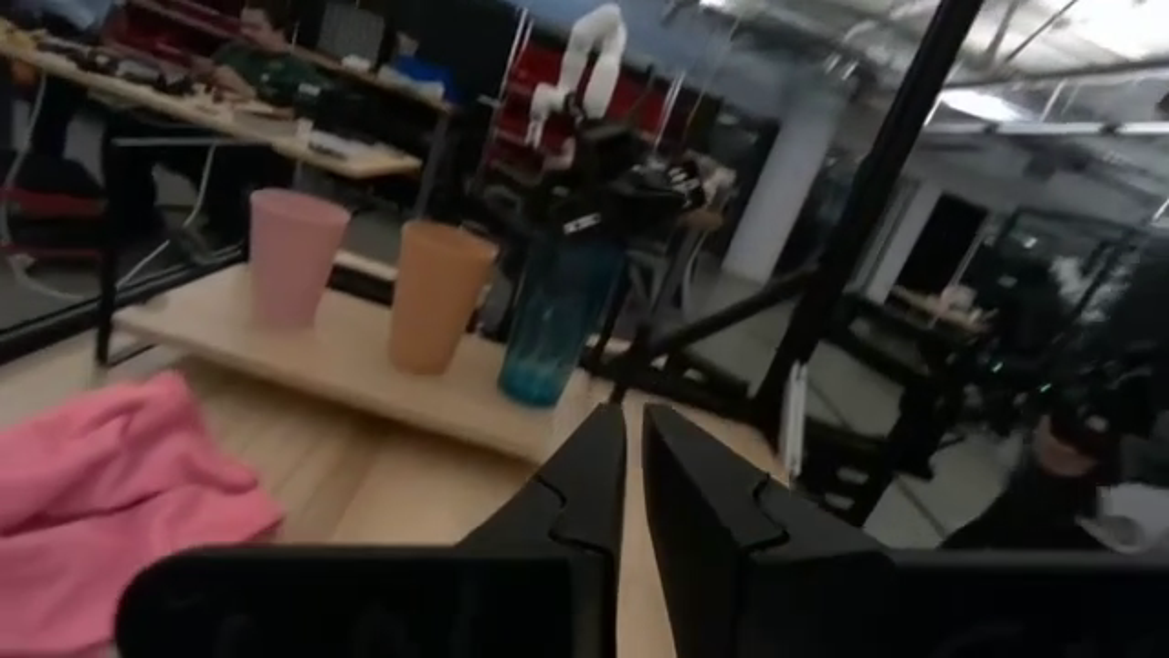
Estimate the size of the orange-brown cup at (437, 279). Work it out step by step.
Real size ≈ 13.7 cm
Edge pixels: (407, 369), (454, 229)
Size in the image = √((454 - 407)² + (369 - 229)²) = 148 px
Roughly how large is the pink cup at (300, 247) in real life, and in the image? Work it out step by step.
Real size ≈ 12.6 cm
Edge pixels: (300, 194), (300, 328)
Size in the image = 328 - 194 = 134 px
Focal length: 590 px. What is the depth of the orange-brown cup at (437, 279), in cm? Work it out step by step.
Distance = focal length × real size / size in the image = 590 × 13.7 / 148 = 54.6 cm
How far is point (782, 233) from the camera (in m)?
4.63
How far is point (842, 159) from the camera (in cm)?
453.9
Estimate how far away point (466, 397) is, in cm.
53.3
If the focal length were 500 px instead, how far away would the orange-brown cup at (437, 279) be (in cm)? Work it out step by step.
Distance = focal length × real size / size in the image = 500 × 13.7 / 148 = 46.3 cm
